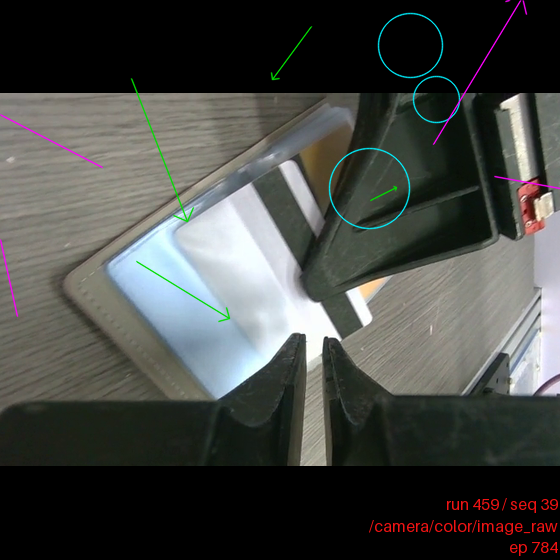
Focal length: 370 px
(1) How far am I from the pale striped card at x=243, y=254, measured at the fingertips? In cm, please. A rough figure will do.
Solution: 5
